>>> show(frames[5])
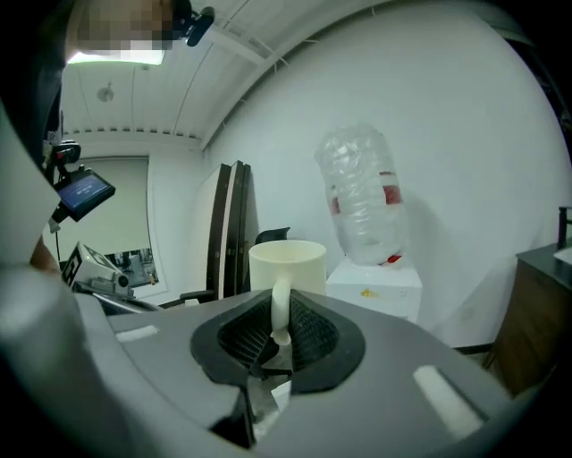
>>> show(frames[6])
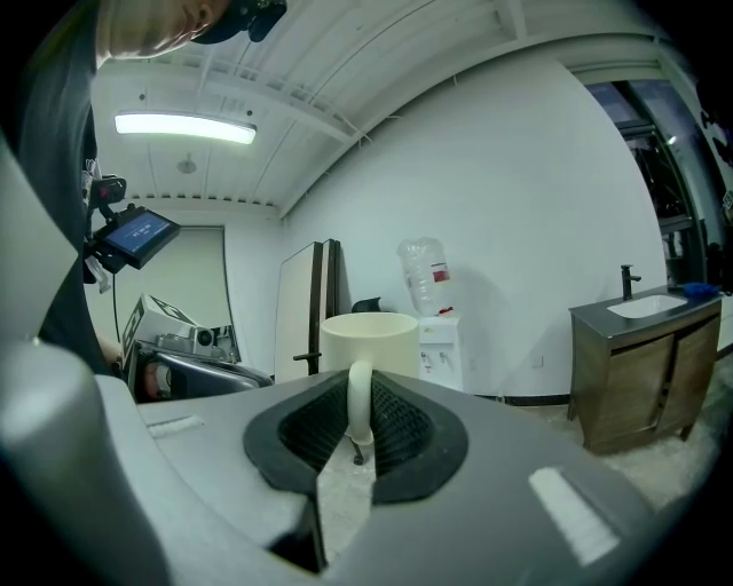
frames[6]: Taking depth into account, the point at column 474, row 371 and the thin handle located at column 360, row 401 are 139.2 cm apart.
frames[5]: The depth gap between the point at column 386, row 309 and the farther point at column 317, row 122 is 53.9 cm.
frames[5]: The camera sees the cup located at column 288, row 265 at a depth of 11.2 cm.
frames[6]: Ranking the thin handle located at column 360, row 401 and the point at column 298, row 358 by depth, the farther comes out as the point at column 298, row 358.
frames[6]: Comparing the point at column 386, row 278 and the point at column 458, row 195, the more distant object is the point at column 386, row 278.
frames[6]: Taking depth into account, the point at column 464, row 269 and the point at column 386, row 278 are 68.4 cm apart.
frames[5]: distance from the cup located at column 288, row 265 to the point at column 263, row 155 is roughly 134.7 cm
